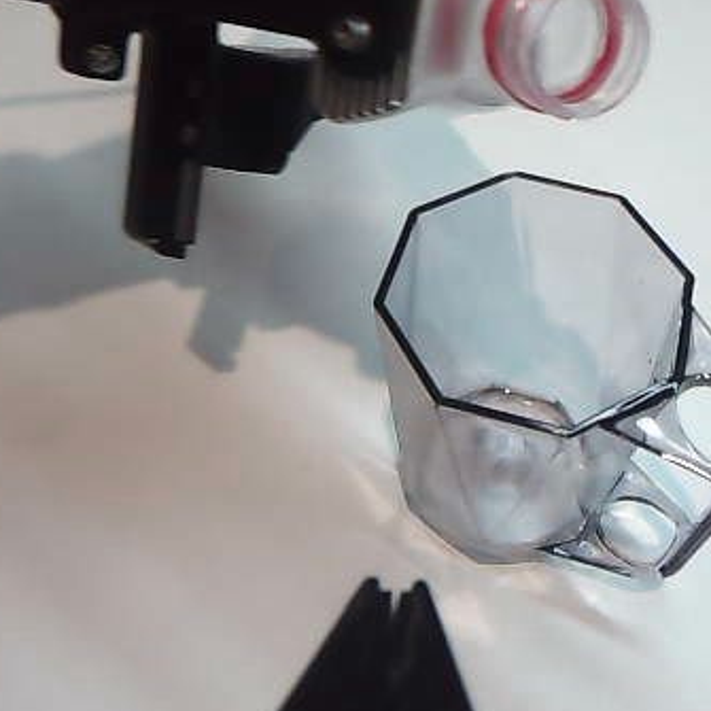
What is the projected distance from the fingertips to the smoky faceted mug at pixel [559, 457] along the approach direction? Around 11.6 centimetres.
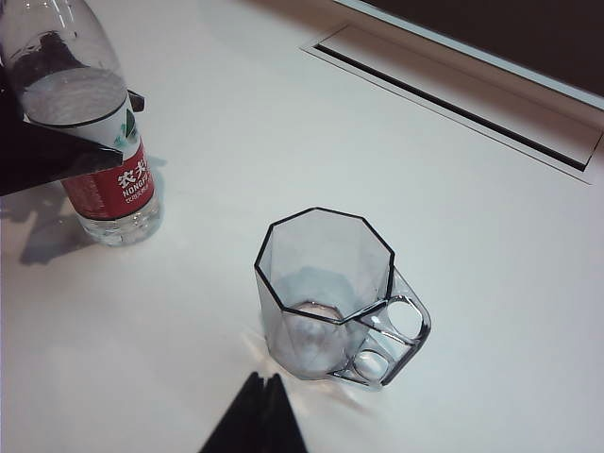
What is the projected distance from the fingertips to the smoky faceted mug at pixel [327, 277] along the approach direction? Around 18.4 centimetres.
